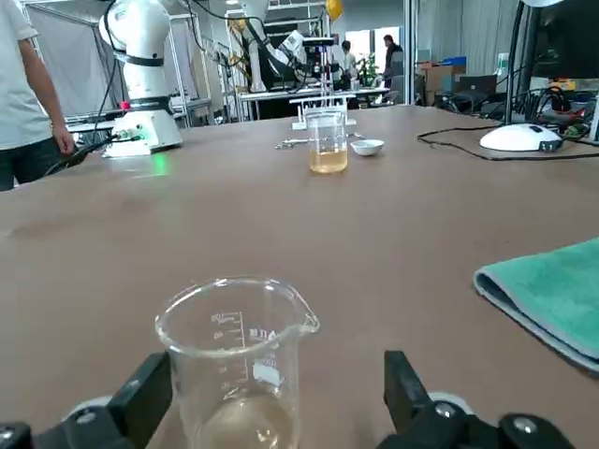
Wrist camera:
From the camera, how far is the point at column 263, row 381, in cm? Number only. 15.7
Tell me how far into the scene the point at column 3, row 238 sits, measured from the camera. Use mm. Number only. 471
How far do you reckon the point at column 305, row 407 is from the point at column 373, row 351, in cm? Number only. 5.7
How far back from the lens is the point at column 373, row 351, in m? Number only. 0.222
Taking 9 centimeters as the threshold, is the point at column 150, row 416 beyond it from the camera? Yes.
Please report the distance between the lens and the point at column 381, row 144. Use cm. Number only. 72.8
